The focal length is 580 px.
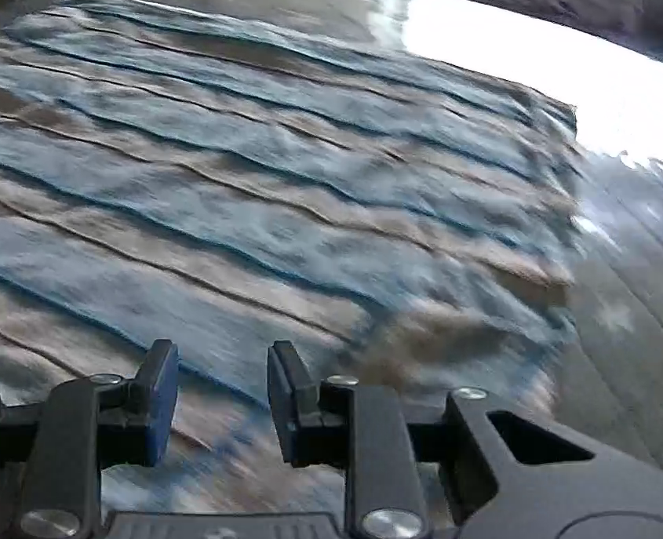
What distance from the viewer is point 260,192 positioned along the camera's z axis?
27.7 cm

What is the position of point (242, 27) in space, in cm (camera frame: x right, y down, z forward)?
(-6.1, -17.7, 39.9)

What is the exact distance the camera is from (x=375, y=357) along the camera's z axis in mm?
202

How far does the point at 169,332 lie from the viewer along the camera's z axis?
20.8cm

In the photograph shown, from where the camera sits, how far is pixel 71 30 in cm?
37.4

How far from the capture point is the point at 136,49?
37.2cm

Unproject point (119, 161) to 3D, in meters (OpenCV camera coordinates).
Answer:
(-0.108, -0.055, 0.281)

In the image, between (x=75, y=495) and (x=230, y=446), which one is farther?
(x=230, y=446)

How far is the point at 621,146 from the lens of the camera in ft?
1.200

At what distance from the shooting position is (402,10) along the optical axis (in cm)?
48.1

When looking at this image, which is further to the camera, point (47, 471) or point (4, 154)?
point (4, 154)

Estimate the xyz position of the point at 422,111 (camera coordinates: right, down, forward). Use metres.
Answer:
(0.058, -0.096, 0.347)

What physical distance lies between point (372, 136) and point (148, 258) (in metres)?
0.150

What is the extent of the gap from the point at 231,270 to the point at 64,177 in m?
0.106

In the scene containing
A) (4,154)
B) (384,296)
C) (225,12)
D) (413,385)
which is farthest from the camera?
(225,12)

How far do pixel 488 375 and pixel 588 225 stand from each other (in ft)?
0.450

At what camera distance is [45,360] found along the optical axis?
18.8cm

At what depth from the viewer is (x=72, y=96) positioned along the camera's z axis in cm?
32.2

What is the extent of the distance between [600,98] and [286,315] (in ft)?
1.100

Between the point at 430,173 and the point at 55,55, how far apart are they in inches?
10.46

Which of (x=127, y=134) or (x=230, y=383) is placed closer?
(x=230, y=383)

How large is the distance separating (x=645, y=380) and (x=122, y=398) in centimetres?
22.2

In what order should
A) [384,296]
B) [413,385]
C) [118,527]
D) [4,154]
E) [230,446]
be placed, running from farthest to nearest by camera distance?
[4,154] > [384,296] > [413,385] > [230,446] > [118,527]
